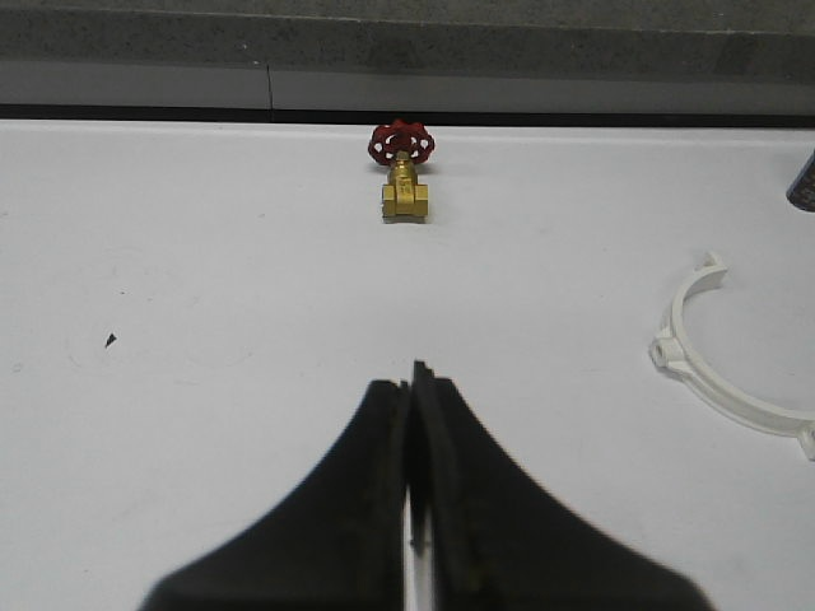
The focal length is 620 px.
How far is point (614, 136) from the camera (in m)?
0.561
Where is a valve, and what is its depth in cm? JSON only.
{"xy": [400, 145], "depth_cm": 48.9}
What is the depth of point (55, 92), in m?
0.518
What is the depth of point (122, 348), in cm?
38.3
